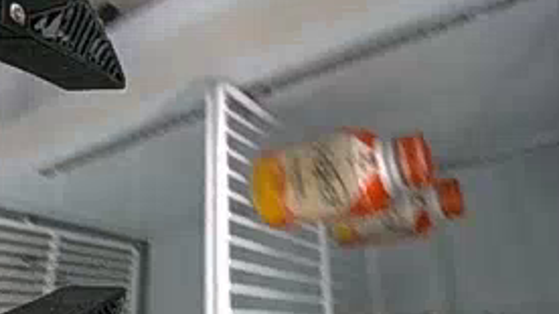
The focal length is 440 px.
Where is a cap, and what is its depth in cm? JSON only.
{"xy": [414, 150], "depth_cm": 29.4}
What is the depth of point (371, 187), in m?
0.298
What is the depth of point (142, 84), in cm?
35.2
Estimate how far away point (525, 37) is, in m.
0.322
